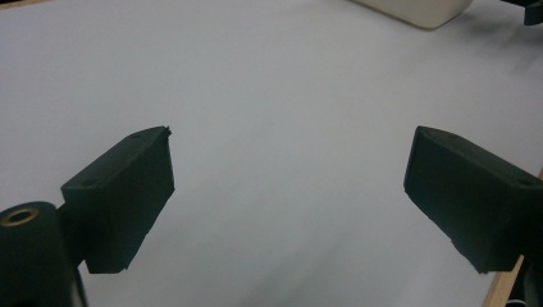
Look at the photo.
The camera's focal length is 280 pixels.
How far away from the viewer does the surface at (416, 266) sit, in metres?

0.153 m

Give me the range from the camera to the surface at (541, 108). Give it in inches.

10.5 in

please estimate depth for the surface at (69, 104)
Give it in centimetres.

21.9 cm

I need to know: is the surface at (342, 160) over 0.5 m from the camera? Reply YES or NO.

NO

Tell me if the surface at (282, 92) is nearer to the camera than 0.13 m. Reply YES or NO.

NO

